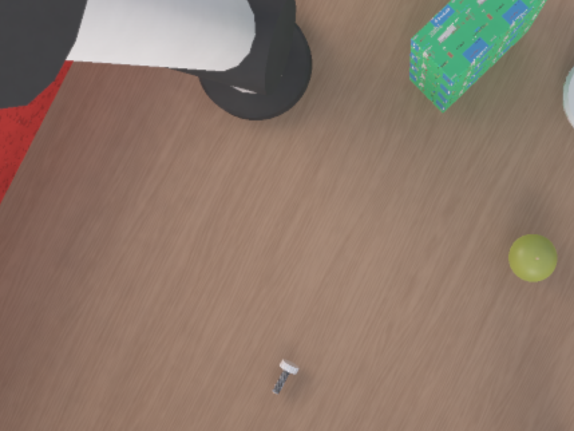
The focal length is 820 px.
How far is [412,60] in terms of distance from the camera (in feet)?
3.008

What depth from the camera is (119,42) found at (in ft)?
1.751

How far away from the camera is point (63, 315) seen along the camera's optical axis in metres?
1.098

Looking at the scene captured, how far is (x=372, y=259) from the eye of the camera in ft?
3.422

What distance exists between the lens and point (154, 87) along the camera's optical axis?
108.8cm

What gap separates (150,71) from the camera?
1.089m

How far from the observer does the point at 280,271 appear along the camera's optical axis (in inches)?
41.71

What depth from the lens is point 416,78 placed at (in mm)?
988

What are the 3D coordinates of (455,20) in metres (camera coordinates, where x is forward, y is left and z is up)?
(0.819, -0.172, 0.199)

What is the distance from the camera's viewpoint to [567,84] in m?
0.997
